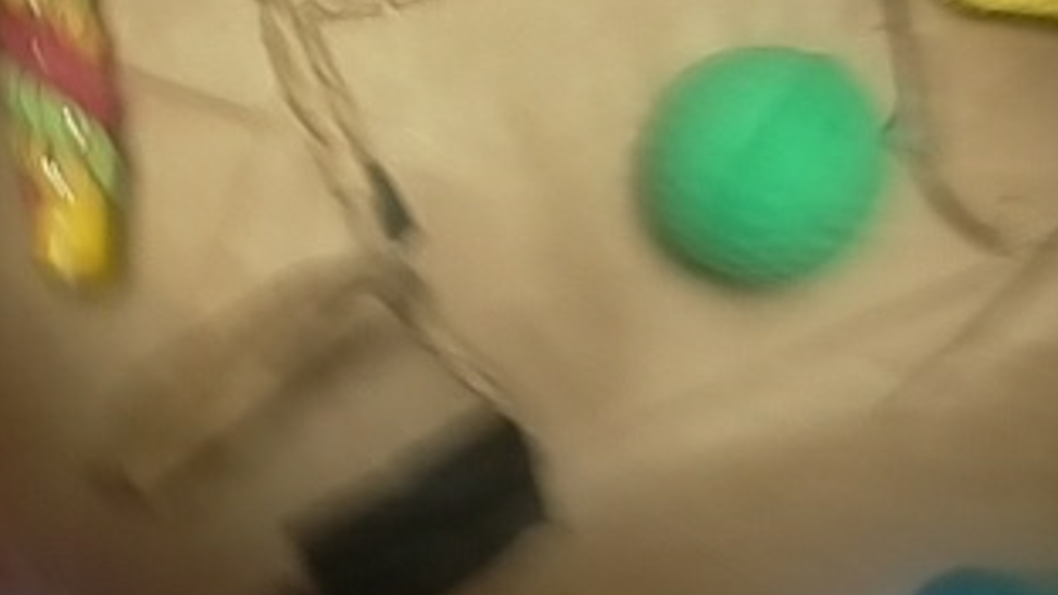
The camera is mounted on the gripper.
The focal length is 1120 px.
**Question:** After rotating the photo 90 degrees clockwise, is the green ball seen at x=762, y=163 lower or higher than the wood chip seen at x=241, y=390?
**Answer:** Lower

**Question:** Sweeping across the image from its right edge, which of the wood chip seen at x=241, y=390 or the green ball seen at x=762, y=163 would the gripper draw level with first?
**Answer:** The green ball

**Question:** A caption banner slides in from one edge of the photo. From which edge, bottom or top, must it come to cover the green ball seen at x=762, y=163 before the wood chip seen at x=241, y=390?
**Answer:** Top

